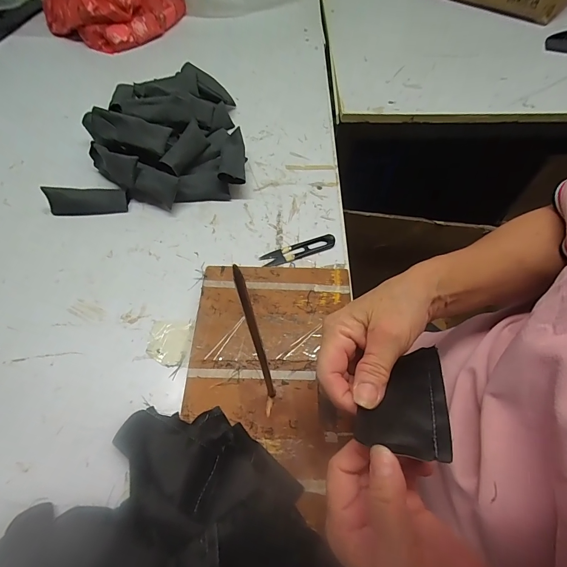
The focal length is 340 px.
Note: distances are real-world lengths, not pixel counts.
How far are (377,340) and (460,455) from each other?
5.20 inches

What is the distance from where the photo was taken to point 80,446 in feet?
1.07

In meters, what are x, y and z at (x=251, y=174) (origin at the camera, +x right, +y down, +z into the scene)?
(-0.050, -0.170, 0.522)

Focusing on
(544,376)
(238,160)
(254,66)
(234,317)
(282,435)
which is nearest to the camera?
(544,376)

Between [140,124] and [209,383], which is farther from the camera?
[140,124]

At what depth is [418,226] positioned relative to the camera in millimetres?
826

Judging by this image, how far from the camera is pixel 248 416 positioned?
0.33 metres

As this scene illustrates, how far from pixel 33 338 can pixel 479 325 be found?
49.3 cm

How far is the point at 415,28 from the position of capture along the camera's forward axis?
2.628 ft

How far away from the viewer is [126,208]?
48.4cm

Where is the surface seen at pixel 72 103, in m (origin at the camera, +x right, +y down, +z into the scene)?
(-0.397, -0.340, 0.633)

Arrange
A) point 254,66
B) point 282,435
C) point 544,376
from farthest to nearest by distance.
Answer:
point 254,66, point 282,435, point 544,376

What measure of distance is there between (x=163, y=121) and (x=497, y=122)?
57.9cm

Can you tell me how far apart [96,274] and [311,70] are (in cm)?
56.0

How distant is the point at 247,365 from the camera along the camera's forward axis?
35.4cm

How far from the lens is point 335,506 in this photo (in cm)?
19.6

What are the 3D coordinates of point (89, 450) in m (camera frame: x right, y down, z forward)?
(-0.187, 0.161, 0.324)

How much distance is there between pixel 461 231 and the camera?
81.4cm

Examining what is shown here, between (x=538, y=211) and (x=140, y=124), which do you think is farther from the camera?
(x=140, y=124)

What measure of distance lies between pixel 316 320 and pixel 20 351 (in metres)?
0.33

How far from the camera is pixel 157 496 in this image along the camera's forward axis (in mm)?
276

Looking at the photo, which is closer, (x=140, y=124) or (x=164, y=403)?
(x=164, y=403)

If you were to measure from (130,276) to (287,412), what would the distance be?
0.846ft
